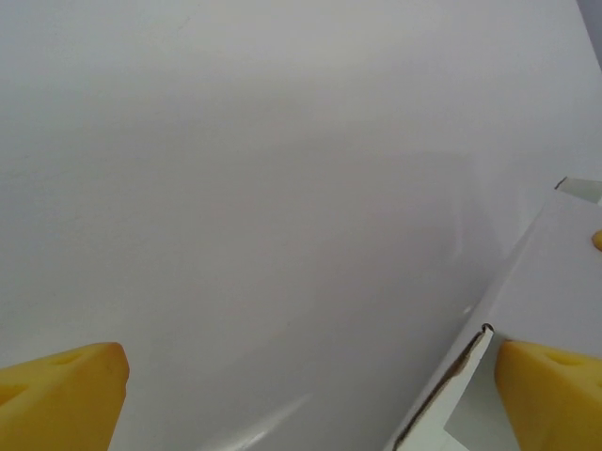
- depth at point (x=336, y=179): 8.5 inches
- 3D distance between point (x=336, y=179) and point (x=336, y=421): 5.1 inches
- point (x=384, y=401) camera distance: 8.1 inches
- viewer distance to point (x=570, y=426): 2.7 inches
- nearer the camera, point (x=354, y=91) or point (x=113, y=14): Point (x=113, y=14)
